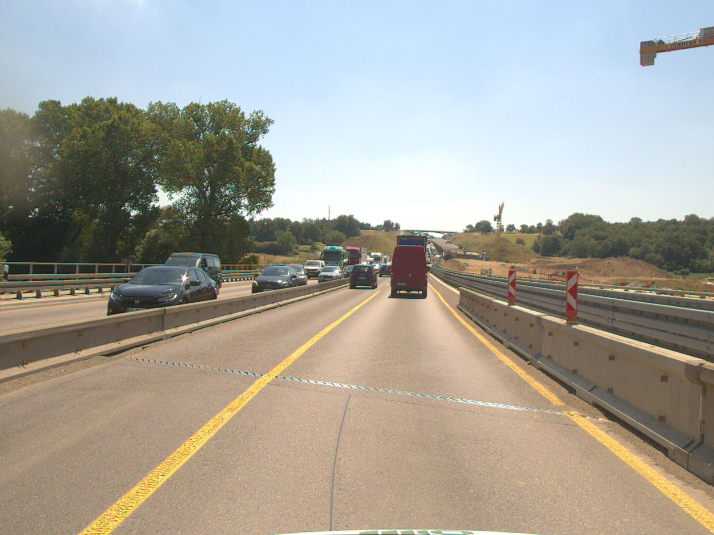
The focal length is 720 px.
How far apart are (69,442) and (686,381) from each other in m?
5.19

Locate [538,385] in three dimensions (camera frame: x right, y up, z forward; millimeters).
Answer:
(2423, -1507, 9554)

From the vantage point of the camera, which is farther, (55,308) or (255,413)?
(55,308)

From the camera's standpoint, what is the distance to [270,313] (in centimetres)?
2313

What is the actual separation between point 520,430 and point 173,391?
408cm

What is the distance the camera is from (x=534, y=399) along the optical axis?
8.60 metres

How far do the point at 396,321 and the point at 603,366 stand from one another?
12.6 meters

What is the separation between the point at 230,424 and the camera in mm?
6891

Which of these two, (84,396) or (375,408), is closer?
(375,408)

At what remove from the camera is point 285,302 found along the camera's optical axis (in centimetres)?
2785

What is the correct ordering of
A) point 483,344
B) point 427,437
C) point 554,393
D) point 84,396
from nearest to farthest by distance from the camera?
point 427,437 → point 84,396 → point 554,393 → point 483,344

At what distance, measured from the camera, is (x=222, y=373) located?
10.3 m

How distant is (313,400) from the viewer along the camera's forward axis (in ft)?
27.3

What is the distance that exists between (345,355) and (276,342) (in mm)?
2440

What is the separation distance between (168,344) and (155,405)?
6143 millimetres

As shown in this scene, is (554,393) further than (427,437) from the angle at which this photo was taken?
Yes

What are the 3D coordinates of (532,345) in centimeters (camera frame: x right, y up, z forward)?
(297, -126, 1214)

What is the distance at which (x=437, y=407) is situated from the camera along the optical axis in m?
7.85

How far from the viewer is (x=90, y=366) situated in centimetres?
1042

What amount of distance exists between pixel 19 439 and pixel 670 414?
18.4ft

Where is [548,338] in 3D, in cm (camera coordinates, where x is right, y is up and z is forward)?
(299, -105, 1117)

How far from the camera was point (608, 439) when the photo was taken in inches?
256

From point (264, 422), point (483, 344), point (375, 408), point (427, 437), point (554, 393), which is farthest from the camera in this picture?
point (483, 344)
